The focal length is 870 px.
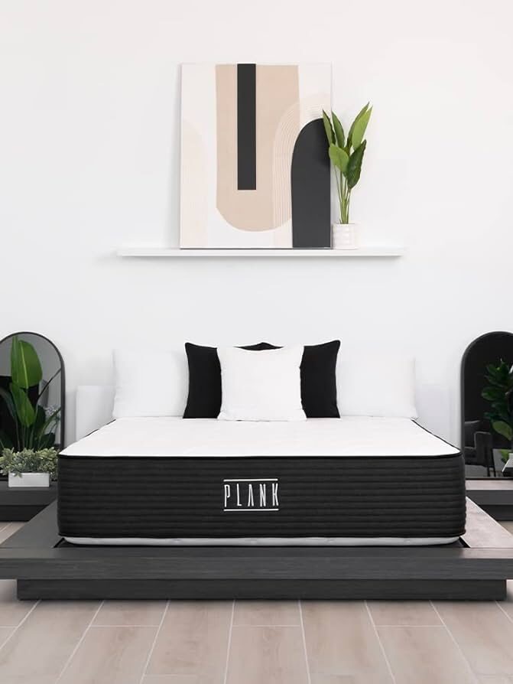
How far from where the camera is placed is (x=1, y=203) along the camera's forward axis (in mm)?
4699

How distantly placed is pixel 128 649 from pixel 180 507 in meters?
0.58

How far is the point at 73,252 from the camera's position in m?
4.70

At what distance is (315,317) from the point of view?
4695 millimetres

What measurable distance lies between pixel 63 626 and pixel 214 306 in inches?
90.2

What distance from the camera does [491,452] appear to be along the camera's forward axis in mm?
4637

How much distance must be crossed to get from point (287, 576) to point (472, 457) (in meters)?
2.02

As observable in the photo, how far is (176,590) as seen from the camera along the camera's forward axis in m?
2.95

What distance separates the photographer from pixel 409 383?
443 cm

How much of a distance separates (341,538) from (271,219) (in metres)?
2.09

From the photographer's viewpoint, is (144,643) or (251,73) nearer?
(144,643)

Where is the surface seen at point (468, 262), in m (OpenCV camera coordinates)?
(1.14, -0.43, 4.70)

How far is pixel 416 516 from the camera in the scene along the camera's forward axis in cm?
300

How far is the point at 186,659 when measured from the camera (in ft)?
8.08

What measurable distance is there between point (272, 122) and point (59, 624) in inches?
113

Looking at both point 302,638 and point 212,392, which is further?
point 212,392

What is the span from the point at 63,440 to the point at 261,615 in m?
2.17

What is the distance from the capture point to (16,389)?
462cm

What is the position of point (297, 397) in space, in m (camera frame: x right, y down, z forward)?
(0.19, 0.26, 4.08)

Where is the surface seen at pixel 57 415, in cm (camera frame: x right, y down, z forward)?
(-107, 39, 468)

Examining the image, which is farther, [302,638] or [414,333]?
[414,333]
